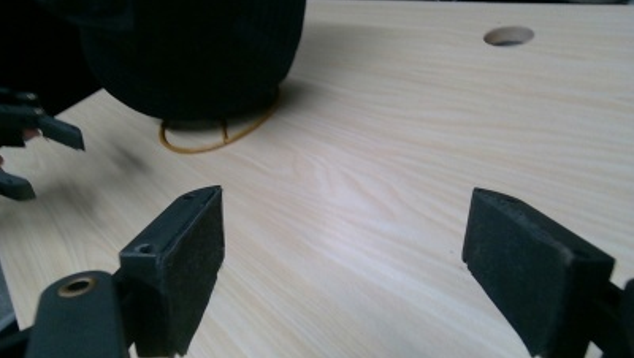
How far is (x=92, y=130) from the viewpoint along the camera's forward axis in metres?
0.487

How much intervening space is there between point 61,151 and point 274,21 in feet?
1.205

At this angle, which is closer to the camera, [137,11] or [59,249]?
[137,11]

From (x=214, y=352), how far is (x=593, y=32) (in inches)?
17.60

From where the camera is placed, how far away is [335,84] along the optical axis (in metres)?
0.404

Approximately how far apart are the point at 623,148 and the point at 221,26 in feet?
1.046

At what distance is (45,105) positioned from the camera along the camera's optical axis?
3.265 ft

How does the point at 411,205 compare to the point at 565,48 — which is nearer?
the point at 411,205

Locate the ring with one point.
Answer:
[213, 140]

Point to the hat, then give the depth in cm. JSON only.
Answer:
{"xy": [189, 45], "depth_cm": 29.8}

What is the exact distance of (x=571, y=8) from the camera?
0.391m

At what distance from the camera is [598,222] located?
0.211m

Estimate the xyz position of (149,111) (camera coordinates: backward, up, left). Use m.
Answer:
(-0.377, 0.075, 0.185)

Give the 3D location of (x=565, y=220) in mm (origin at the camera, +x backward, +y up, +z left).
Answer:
(-216, -26, -155)

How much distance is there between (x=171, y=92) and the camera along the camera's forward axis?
1.141ft

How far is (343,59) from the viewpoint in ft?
1.453

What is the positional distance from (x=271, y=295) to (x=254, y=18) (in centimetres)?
23.5

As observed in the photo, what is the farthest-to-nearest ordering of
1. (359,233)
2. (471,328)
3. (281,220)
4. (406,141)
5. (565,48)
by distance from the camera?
(565,48) > (406,141) > (281,220) > (359,233) > (471,328)

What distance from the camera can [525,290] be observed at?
76 mm
